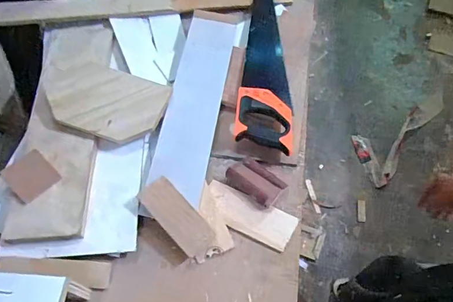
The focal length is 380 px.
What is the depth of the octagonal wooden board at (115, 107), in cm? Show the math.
Edges: (44, 81), (161, 118)
Real span: about 23.6 cm
Span in the image = sqrt((161 - 44)^2 + (118 - 81)^2) = 123 px
Depth = focal length * real span / span in the image = 380 * 23.6 / 123 = 72.9 cm
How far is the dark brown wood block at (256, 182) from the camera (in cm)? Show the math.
Edges: (230, 166), (279, 197)
Real span: about 11.3 cm
Span in the image = sqrt((279 - 230)^2 + (197 - 166)^2) = 58 px
Depth = focal length * real span / span in the image = 380 * 11.3 / 58 = 74.0 cm
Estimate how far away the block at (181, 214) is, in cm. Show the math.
Edges: (147, 184), (207, 253)
Real span: about 16.0 cm
Span in the image = sqrt((207 - 147)^2 + (253 - 184)^2) = 91 px
Depth = focal length * real span / span in the image = 380 * 16.0 / 91 = 66.8 cm
